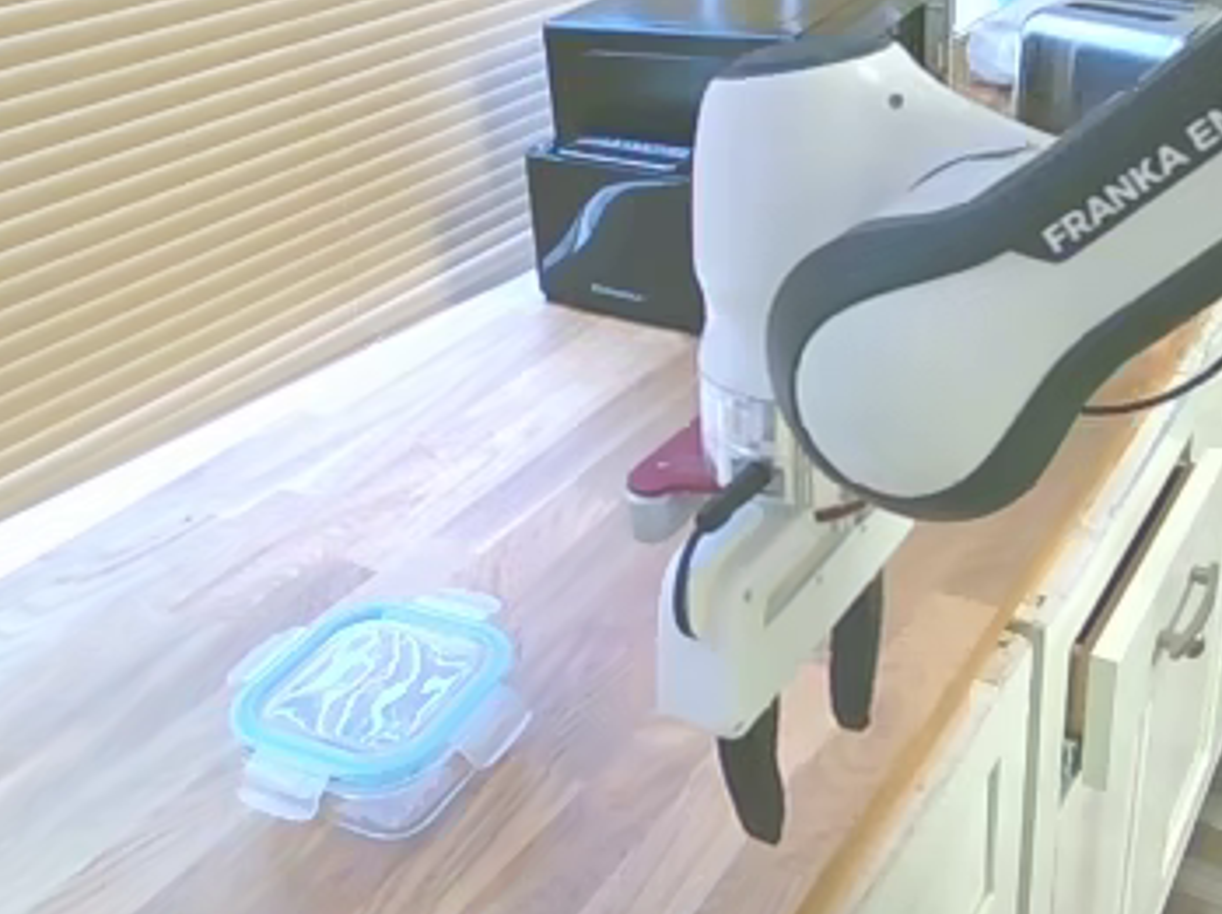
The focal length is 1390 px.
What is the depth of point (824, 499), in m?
0.557
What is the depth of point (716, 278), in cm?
53.4
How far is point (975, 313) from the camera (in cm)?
40.0
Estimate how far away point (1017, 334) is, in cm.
39.8
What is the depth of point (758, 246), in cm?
51.5
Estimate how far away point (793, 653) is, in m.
0.582
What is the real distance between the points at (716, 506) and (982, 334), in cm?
16.6
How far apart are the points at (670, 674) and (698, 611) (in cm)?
3.3
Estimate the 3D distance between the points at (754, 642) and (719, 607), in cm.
3.1
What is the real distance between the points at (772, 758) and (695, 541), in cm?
13.5
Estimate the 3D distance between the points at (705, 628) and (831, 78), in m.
0.211
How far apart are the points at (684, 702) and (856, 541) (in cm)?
11.7
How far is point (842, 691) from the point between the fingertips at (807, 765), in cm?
4.3
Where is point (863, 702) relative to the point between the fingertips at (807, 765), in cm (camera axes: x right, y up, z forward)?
2.9, 2.6, 2.0
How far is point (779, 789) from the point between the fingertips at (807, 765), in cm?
5.6
